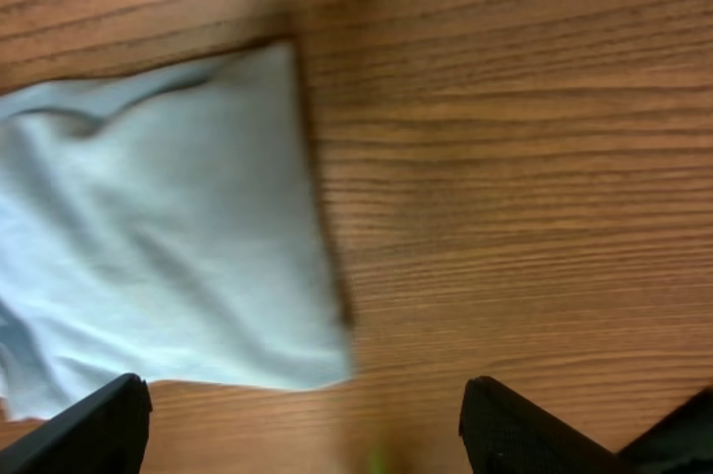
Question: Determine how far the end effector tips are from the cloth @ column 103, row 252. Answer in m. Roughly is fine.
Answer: about 0.16 metres

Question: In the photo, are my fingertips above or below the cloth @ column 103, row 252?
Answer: below

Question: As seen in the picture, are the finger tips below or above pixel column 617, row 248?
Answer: below

